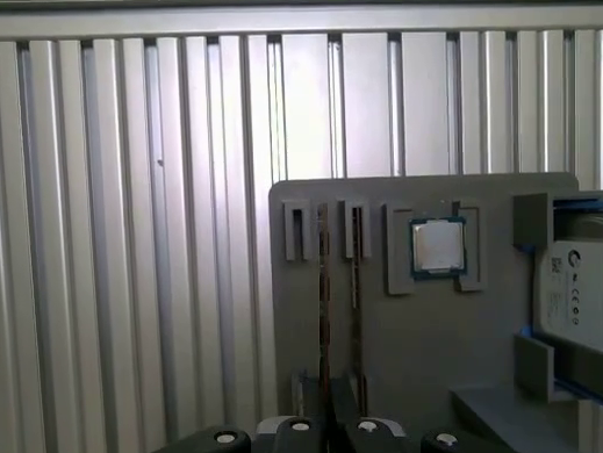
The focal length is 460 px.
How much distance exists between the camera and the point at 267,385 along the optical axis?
0.301 meters

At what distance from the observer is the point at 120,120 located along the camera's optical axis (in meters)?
0.295

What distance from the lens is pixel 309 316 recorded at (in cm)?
29.5

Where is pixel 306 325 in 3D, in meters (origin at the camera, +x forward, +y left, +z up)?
(0.295, -0.003, -0.065)

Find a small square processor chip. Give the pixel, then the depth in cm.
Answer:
(438, 249), 28.8 cm

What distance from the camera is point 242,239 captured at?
0.985 ft

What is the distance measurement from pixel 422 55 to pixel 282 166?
0.386 feet

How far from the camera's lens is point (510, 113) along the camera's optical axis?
314 millimetres

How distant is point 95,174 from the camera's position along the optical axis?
29.5 cm

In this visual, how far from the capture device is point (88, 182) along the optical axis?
29.4 centimetres

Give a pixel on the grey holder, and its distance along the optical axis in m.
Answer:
(407,351), 0.299 m

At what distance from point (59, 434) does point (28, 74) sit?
23.7cm

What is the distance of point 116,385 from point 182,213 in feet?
0.402

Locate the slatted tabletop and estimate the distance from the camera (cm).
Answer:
(94, 258), 29.4 cm

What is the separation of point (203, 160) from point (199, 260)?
0.213ft

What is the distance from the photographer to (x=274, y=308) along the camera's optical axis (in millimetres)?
295

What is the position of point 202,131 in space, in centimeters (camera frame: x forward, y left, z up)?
(29.9, 6.4, 6.1)
